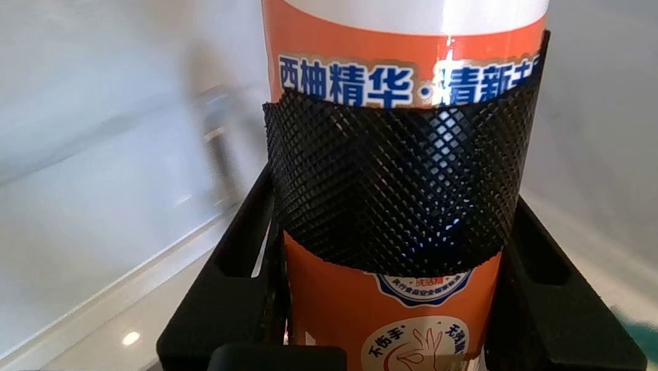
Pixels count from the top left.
Seen from the camera, pixel x=554, y=173 lies further off than pixel x=98, y=213 by about 11.9 cm.
Seen from the camera, pixel x=148, y=309 lies further off than pixel x=127, y=154 by about 12.6 cm.
Seen from the camera, pixel x=617, y=269 lies further off than pixel x=141, y=180 by about 8.5 cm.
In the real scene, pixel x=127, y=154 and pixel x=148, y=309 are separated by 24.6 cm, point to point.
